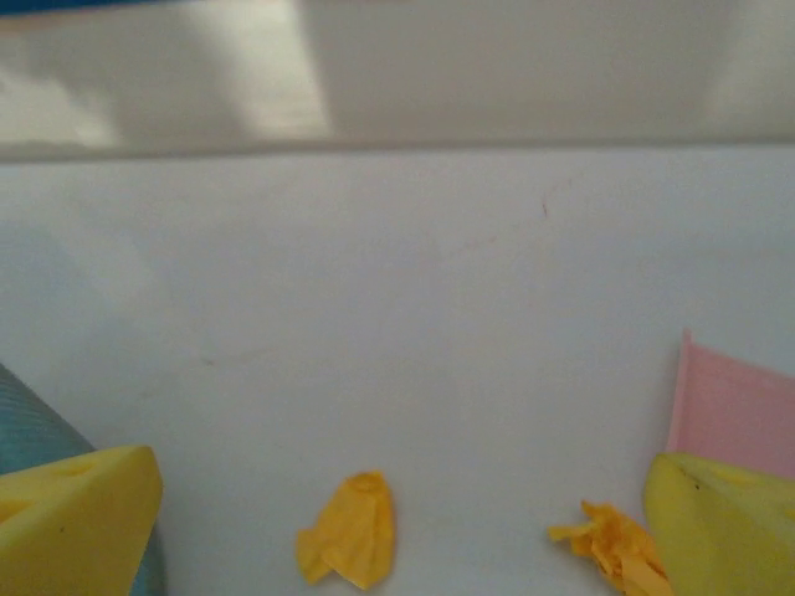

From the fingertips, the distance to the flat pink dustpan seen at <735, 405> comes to 0.22 m.
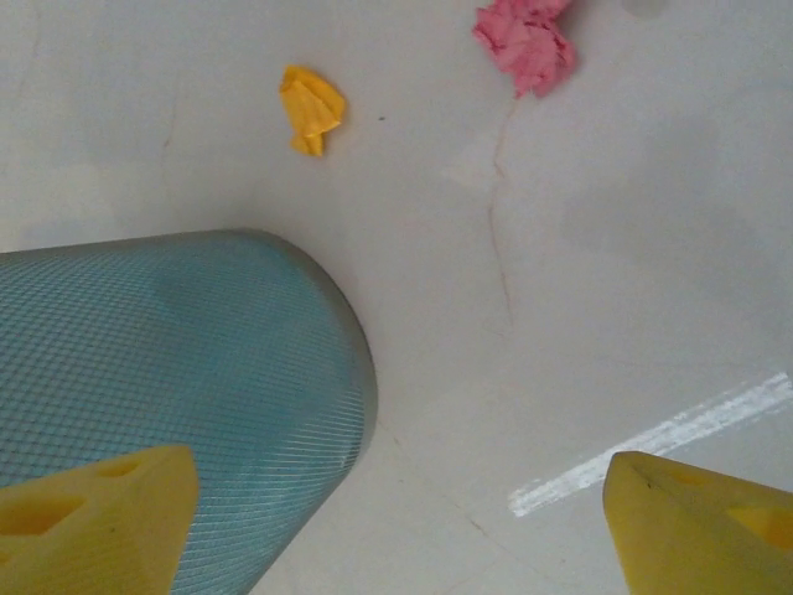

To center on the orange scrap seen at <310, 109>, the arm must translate left.
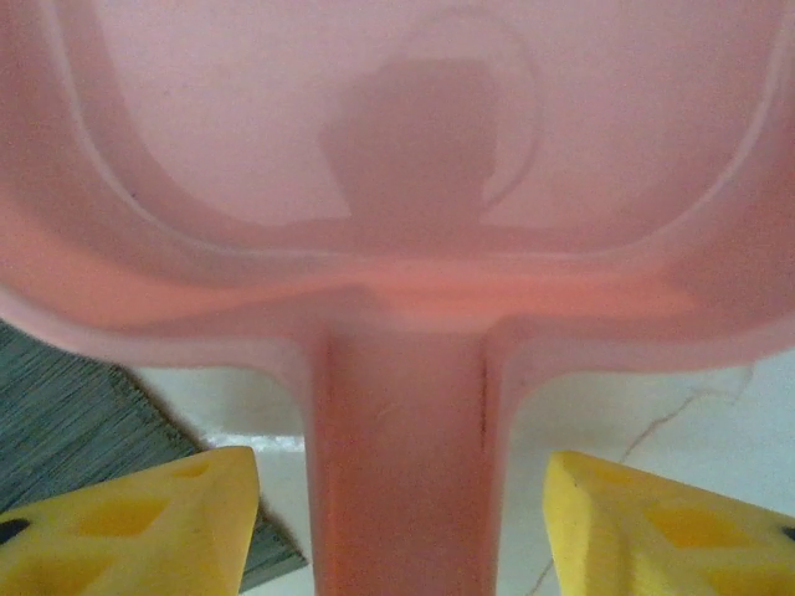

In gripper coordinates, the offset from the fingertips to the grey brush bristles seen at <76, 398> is 0.07 m to the left, 0.01 m up and 0.01 m forward.
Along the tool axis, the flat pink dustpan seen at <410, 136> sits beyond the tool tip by 0.02 m.
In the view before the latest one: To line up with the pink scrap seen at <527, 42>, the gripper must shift right.
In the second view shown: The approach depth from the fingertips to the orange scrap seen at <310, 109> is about 0.23 m.
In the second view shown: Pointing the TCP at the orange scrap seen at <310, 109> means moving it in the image up.
